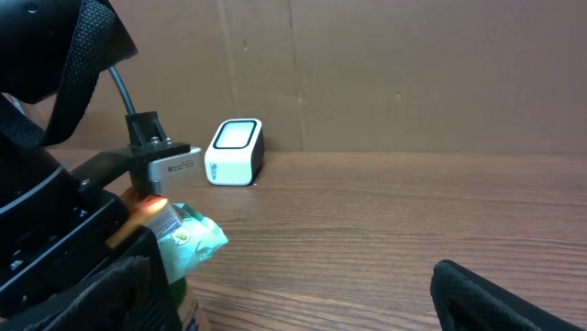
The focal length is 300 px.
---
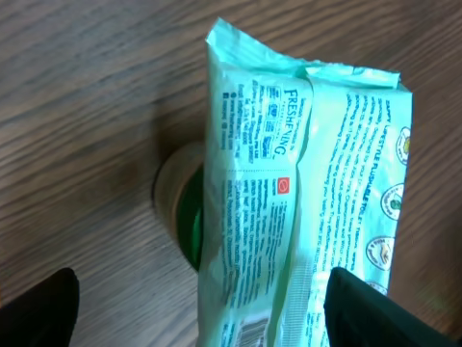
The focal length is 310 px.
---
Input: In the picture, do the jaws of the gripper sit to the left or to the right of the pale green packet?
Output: Left.
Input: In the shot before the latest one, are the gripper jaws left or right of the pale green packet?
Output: Right.
